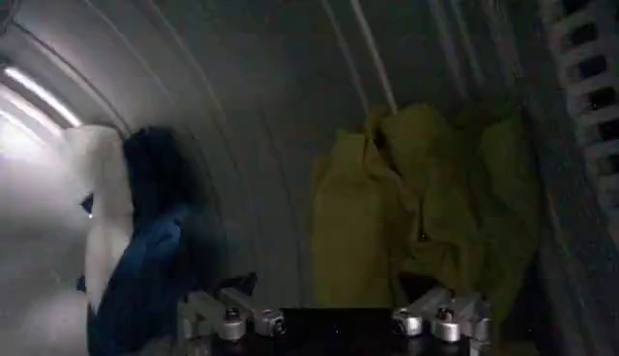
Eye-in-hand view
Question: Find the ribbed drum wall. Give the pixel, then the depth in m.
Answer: <260, 116>, 0.255 meters

